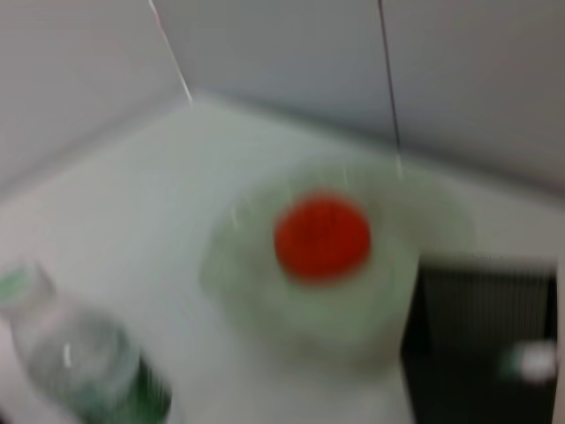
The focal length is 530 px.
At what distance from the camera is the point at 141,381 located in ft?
1.10

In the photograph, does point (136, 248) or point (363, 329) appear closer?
point (363, 329)

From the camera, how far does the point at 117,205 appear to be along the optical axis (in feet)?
2.01

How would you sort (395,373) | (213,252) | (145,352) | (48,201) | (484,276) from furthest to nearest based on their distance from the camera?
1. (48,201)
2. (213,252)
3. (145,352)
4. (395,373)
5. (484,276)

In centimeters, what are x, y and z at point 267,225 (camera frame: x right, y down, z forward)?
(-2.0, 1.2, 50.8)

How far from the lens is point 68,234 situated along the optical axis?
1.947 feet

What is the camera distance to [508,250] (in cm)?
42.5

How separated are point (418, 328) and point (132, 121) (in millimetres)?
597

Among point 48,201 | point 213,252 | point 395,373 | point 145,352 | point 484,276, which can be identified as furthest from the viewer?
point 48,201

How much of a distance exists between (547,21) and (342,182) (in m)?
0.23

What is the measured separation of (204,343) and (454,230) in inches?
8.94

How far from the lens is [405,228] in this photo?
46.7 centimetres

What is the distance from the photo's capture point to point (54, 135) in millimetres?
759

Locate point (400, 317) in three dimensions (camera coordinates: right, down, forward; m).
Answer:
(0.084, 0.078, 0.401)

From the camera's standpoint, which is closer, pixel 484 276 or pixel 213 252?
pixel 484 276

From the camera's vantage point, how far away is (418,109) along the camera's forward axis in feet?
1.80

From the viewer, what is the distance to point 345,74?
595 millimetres

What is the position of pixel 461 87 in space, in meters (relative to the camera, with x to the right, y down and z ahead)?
(0.158, -0.115, 0.492)

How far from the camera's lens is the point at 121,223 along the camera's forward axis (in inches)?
23.04

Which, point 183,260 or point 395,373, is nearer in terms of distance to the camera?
point 395,373

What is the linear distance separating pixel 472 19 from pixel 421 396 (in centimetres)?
30.5

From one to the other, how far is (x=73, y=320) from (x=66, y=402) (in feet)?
0.18

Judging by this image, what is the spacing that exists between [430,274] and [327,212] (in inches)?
5.65
